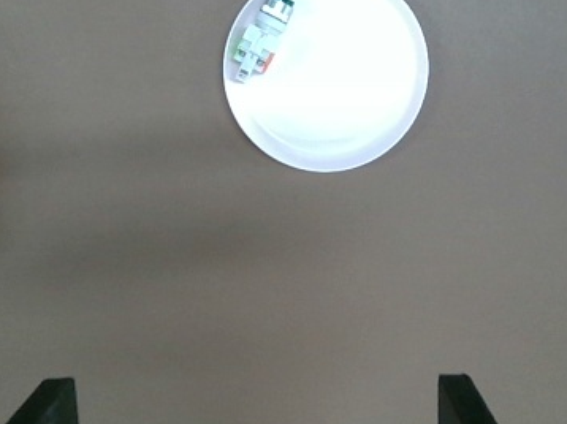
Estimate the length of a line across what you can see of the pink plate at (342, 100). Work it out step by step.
True size ≈ 18.5 cm
Edges: (222, 68), (428, 68)
Apparent size = 428 - 222 = 206 px
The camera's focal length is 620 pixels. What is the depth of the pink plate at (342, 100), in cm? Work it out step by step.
Depth = focal length × true size / apparent size = 620 × 18.5 / 206 = 55.7 cm
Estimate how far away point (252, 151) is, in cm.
58.4
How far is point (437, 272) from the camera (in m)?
0.598
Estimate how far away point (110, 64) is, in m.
0.574
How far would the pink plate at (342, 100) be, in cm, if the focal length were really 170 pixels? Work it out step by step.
Depth = focal length × true size / apparent size = 170 × 18.5 / 206 = 15.3 cm
